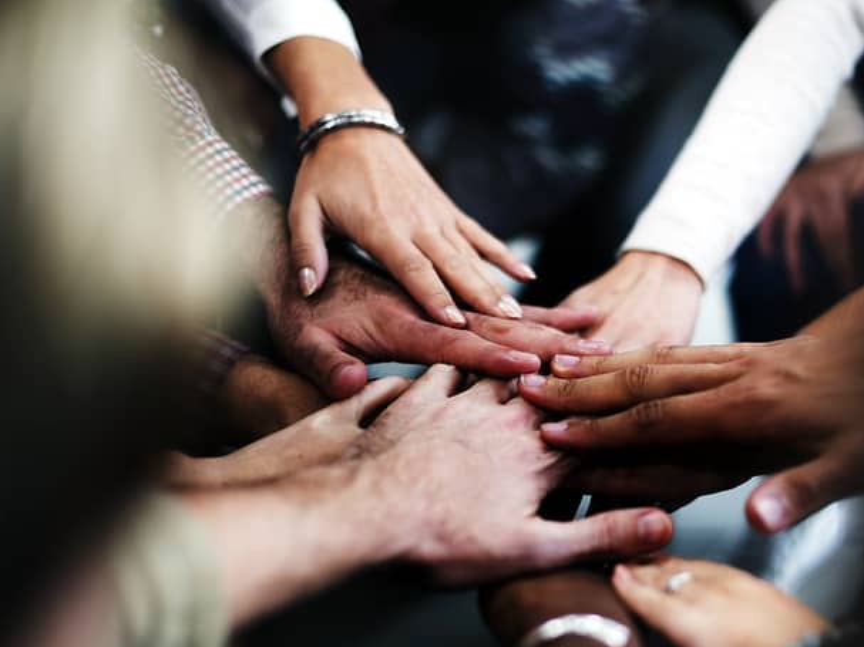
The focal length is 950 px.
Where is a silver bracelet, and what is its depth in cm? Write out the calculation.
Position in the image: (574, 627)
Opposite edges: (518, 640), (628, 627)
Apparent size = √((628 - 518)² + (640 - 627)²) = 111 px
Physical size ≈ 5.3 cm
Depth = focal length · physical size / apparent size = 950 · 5.3 / 111 = 45.4 cm
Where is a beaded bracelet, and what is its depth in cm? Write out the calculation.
Position in the image: (345, 124)
Opposite edges: (296, 138), (397, 118)
Apparent size = √((397 - 296)² + (138 - 118)²) = 103 px
Physical size ≈ 7.0 cm
Depth = focal length · physical size / apparent size = 950 · 7.0 / 103 = 64.6 cm
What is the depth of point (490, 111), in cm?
75.5
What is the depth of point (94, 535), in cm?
37.1
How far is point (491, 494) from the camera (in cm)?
50.7
